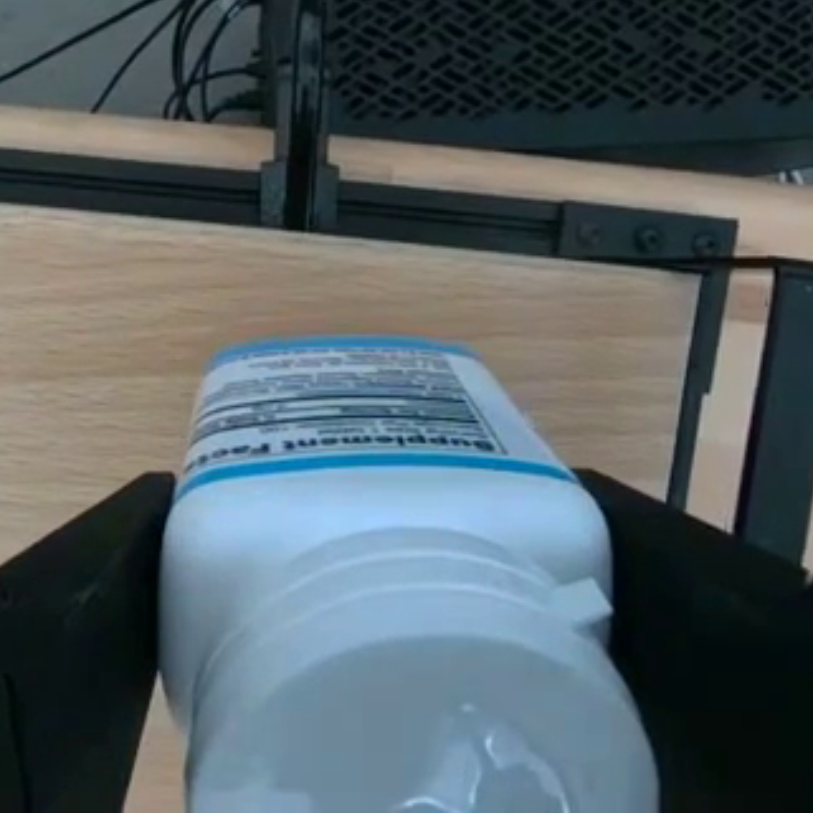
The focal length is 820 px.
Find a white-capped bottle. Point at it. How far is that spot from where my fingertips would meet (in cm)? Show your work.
Where the fingertips would meet: at (364, 502), depth ≈ 10.9 cm
White-capped bottle: at (391, 677), depth ≈ 6.7 cm
Forward = object depth − fingertip depth = 6.7 − 10.9 = -4.2 cm
Right of the fingertips ≈ -0.2 cm
Down from the fingertips ≈ 0.7 cm
Distance = √(forward² + right² + down²) = √((-4.2)² + (-0.2)² + 0.7²) = 4.3 cm
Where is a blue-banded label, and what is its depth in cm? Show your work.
Position in the image: (312, 403)
Opposite edges: (196, 417), (509, 405)
Size in pixels = √((509 − 196)² + (417 − 405)²) = 313 px
True size ≈ 4.1 cm
Depth = focal length × true size / size in pixels = 820 × 4.1 / 313 = 10.7 cm
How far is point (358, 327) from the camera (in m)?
0.149
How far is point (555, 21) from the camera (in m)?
0.554
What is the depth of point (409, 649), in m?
0.067
